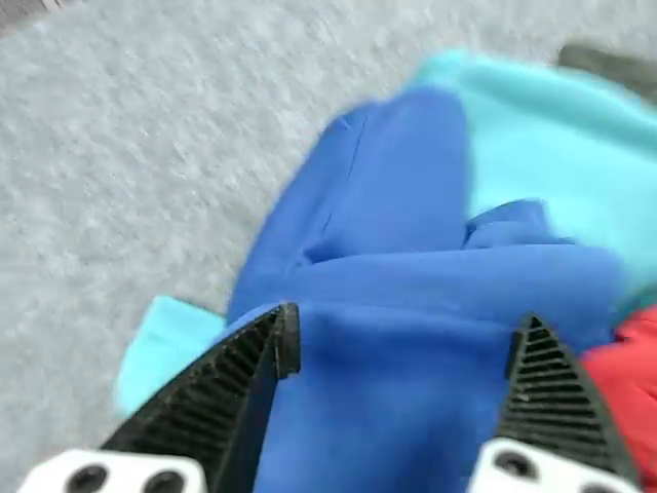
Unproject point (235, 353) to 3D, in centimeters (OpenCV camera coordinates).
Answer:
(-1.8, 2.6, 10.6)

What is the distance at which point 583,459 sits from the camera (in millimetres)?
75

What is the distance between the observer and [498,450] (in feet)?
0.241

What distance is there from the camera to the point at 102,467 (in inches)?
2.87

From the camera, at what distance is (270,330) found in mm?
117

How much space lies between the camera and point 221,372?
0.100 metres

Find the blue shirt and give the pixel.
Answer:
[411,205]

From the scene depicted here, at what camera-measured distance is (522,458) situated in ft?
0.238

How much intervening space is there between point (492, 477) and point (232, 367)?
5.5 cm

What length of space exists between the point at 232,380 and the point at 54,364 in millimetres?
172

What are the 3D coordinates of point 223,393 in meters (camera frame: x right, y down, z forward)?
(-0.019, 0.031, 0.095)

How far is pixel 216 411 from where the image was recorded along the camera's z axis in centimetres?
9.1

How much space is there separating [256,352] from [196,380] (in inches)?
0.67

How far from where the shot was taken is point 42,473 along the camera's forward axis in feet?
0.231
